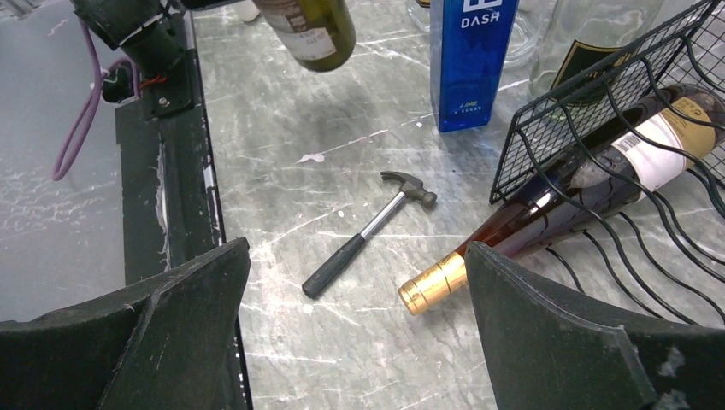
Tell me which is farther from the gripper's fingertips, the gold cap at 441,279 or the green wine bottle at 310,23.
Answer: The green wine bottle
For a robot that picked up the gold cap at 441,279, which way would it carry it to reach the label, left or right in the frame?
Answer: Right
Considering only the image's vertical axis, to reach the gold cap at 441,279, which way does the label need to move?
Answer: Down
